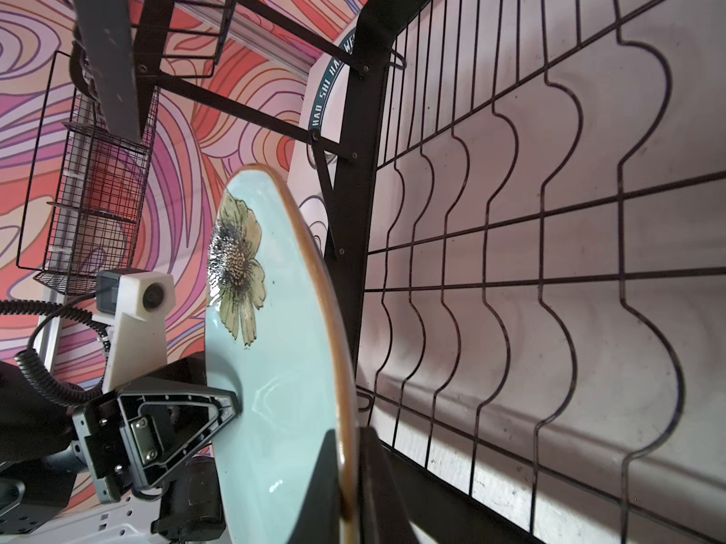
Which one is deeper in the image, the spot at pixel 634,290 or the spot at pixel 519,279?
The spot at pixel 519,279
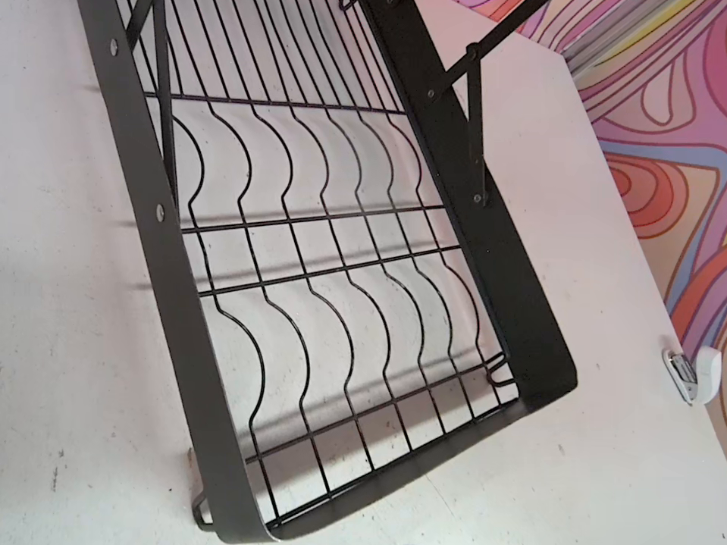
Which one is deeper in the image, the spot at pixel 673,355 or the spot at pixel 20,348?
The spot at pixel 673,355
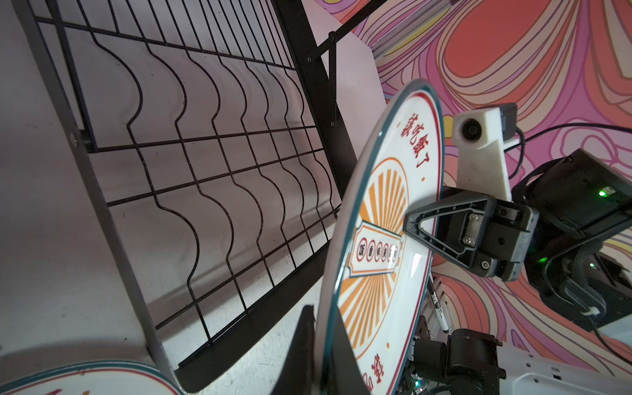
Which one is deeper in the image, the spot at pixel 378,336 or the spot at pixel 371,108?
The spot at pixel 371,108
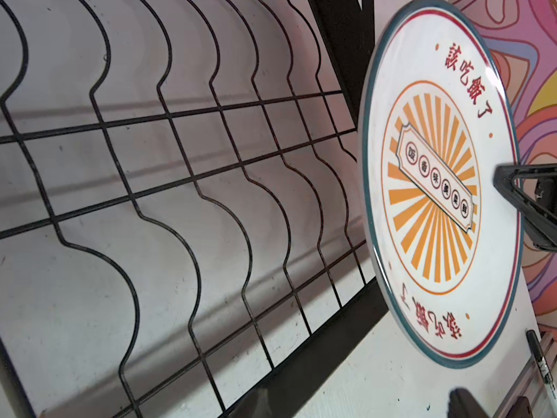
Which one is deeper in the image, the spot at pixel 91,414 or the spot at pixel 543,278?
The spot at pixel 543,278
